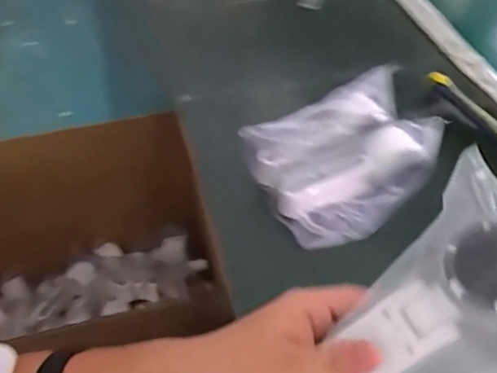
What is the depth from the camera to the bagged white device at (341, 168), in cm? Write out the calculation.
Edge pixels: (269, 201), (445, 121)
Actual span across the view ≈ 21.0 cm
Span in the image = √((445 - 269)² + (201 - 121)²) = 193 px
Focal length ≈ 520 px
Distance from the camera = focal length · actual span / span in the image = 520 · 21.0 / 193 = 56.6 cm
